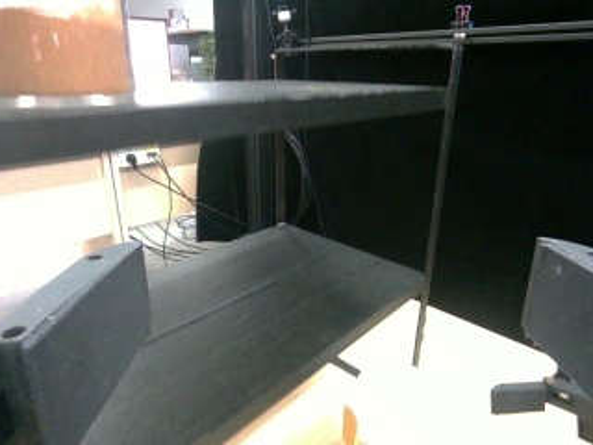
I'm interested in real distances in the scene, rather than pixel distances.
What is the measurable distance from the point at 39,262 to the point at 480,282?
1.53m

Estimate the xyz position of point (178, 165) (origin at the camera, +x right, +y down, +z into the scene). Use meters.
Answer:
(-0.523, -0.251, 1.803)

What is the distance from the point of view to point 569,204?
938mm

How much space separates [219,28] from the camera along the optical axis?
1.39 meters

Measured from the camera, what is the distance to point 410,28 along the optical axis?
3.782 feet

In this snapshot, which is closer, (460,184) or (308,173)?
(460,184)

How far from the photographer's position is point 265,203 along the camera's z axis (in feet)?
5.26

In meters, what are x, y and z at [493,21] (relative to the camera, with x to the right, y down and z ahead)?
(0.500, -0.509, 1.004)

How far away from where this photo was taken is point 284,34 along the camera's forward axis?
1.38 metres

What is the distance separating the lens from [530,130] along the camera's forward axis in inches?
38.12

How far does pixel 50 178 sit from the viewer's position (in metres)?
1.46

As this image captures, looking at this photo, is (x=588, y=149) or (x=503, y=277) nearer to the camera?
(x=588, y=149)

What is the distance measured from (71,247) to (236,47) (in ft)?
3.24

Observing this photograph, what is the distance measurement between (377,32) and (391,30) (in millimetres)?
50

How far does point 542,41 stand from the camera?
0.92 m

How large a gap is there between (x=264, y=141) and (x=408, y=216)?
62.3 cm

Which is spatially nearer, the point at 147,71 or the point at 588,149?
the point at 588,149

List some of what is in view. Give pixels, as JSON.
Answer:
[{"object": "shaker", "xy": [353, 423]}, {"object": "jar", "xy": [41, 47]}]
